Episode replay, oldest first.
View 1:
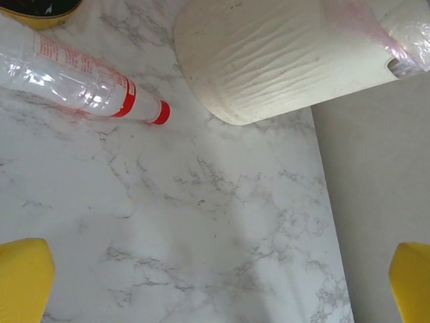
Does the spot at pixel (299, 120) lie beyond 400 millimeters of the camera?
Yes.
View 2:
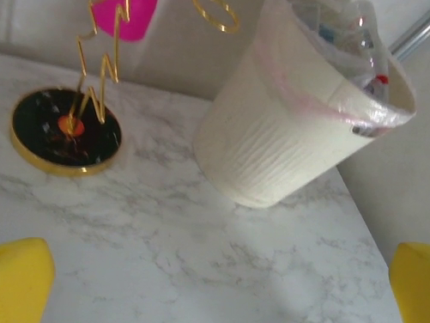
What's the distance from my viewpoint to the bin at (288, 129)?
About 467 millimeters.
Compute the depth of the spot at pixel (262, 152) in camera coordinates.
About 513 millimeters.
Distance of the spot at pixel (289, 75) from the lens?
About 426 millimeters.
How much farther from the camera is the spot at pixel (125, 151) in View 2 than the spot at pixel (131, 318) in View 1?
211 millimeters.
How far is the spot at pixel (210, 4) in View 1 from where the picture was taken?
About 432 millimeters.
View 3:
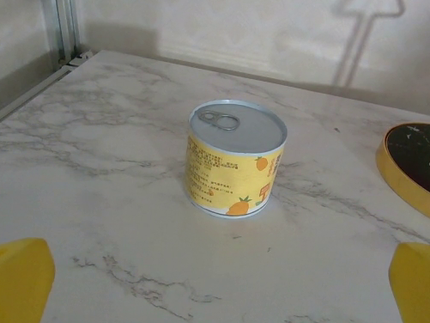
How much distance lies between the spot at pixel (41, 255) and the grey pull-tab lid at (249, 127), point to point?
About 185 millimeters.
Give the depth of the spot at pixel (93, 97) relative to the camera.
About 378 millimeters.
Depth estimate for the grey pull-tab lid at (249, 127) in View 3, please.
About 253 millimeters.
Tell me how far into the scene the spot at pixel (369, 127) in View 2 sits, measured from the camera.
About 439 millimeters.
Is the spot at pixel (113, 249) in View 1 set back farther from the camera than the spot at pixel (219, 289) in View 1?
No.
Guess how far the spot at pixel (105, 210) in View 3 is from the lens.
About 253 millimeters.
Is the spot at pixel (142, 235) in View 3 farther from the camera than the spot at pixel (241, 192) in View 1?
No.
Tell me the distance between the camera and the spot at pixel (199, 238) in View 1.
About 430 millimeters.
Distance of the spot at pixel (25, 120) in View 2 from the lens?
About 461 millimeters.
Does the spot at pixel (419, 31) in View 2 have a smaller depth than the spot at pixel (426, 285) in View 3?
No.
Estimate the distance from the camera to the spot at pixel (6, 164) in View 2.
About 434 millimeters.
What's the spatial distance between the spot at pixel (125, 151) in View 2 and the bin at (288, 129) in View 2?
About 261 millimeters.
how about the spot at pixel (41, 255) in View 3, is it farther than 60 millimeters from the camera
Yes.
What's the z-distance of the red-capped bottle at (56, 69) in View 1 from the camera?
About 283 millimeters.
